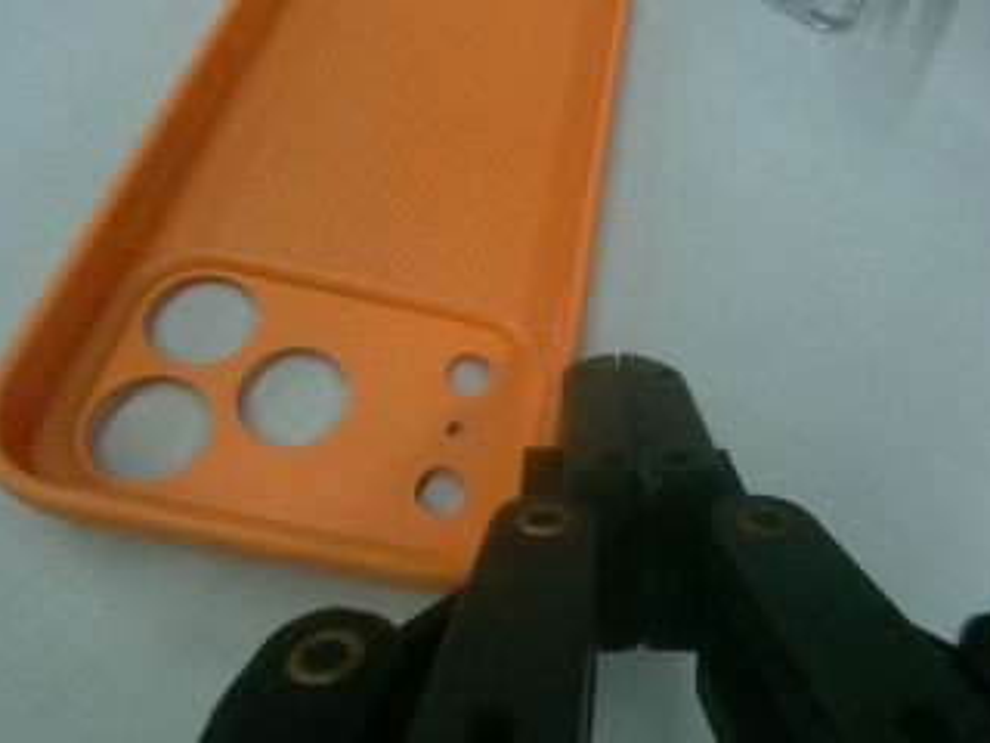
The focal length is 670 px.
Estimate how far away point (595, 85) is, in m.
0.148
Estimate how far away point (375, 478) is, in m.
0.096
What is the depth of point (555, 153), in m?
0.138
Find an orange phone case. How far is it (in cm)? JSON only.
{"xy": [360, 178], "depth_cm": 11.9}
